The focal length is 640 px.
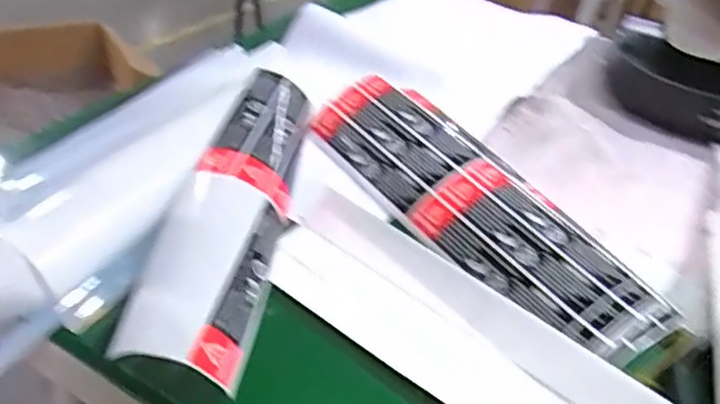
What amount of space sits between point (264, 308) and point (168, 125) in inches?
5.91

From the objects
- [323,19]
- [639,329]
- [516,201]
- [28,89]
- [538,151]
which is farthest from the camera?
[28,89]

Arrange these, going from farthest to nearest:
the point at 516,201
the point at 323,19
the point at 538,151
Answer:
1. the point at 323,19
2. the point at 538,151
3. the point at 516,201

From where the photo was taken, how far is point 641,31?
0.651m

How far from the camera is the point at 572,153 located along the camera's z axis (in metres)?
0.472

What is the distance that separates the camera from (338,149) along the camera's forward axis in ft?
1.515

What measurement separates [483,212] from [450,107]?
24.6cm

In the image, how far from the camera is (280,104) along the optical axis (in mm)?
450

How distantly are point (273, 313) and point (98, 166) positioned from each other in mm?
137

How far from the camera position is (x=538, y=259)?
368 millimetres

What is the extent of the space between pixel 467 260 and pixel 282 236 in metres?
0.110

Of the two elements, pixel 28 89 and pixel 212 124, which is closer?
pixel 212 124

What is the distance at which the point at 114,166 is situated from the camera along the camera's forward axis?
14.94 inches

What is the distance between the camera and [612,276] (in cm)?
35.7

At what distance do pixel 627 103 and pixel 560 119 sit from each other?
0.087m

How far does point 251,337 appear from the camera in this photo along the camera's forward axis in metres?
0.320

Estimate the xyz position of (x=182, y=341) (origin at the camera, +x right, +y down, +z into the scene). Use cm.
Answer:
(-8.0, 6.3, 28.9)

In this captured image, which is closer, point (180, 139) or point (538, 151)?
point (180, 139)

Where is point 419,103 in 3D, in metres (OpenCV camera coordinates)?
(0.044, -0.073, 0.476)

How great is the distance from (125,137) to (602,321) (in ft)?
1.000

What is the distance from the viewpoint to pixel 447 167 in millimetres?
420

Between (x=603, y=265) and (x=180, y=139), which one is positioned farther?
(x=180, y=139)

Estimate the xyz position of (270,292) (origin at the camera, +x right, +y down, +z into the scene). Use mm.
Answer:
(-49, 50, 351)
